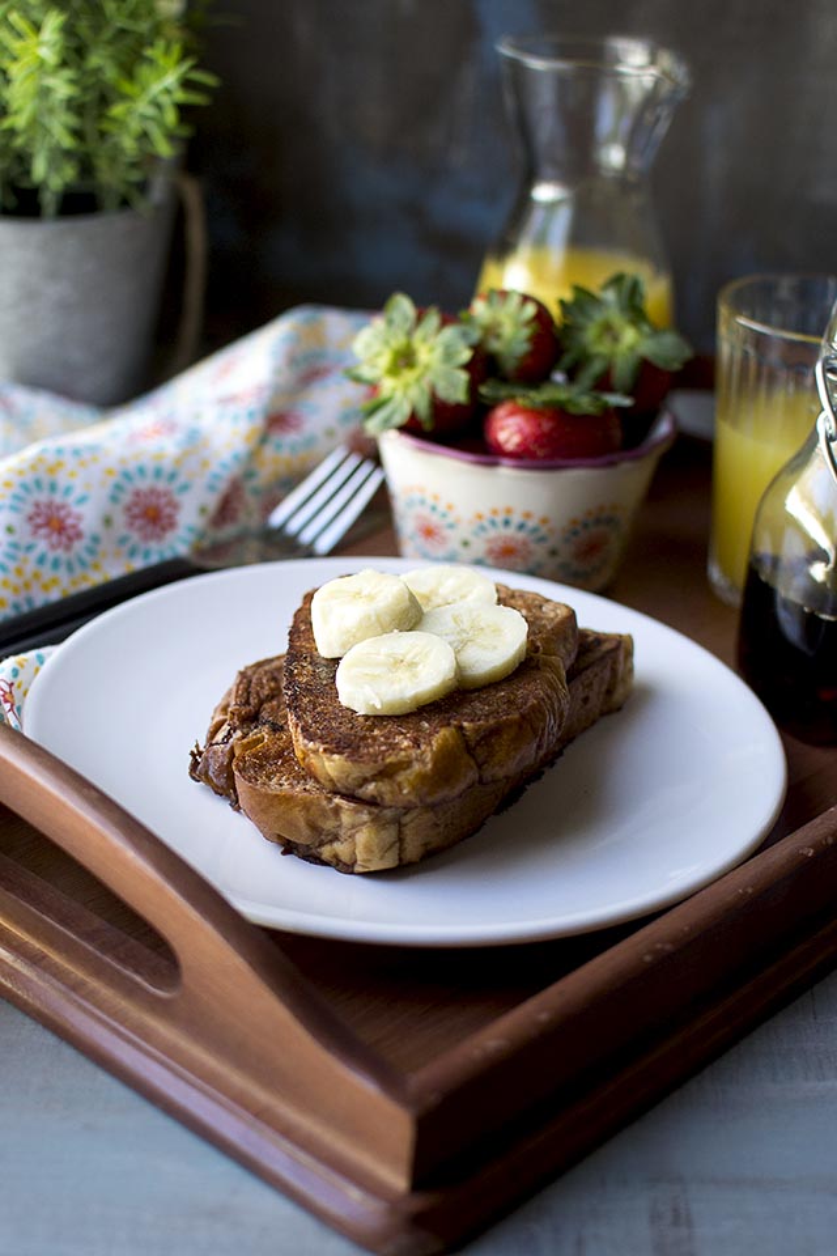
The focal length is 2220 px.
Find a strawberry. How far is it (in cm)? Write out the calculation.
Location: (417, 369)
Edges: (382, 310), (455, 432)
Span in the image = √((455 - 382)² + (432 - 310)²) = 142 px
Real span ≈ 5.2 cm
Distance = focal length · real span / span in the image = 2220 · 5.2 / 142 = 81.3 cm
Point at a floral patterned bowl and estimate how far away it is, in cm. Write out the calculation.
Location: (519, 505)
Edges: (391, 500), (637, 510)
Span in the image = √((637 - 391)² + (510 - 500)²) = 246 px
Real span ≈ 9.0 cm
Distance = focal length · real span / span in the image = 2220 · 9.0 / 246 = 81.2 cm
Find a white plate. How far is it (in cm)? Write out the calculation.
Location: (495, 878)
Edges: (29, 711), (767, 826)
Span in the image = √((767 - 29)² + (826 - 711)²) = 747 px
Real span ≈ 22.8 cm
Distance = focal length · real span / span in the image = 2220 · 22.8 / 747 = 67.8 cm
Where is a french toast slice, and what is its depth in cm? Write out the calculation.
Location: (358, 823)
Edges: (198, 780), (625, 697)
Span in the image = √((625 - 198)² + (780 - 697)²) = 435 px
Real span ≈ 12.7 cm
Distance = focal length · real span / span in the image = 2220 · 12.7 / 435 = 64.8 cm
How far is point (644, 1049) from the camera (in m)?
0.60
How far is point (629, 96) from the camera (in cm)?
90.7
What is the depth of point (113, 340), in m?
1.00
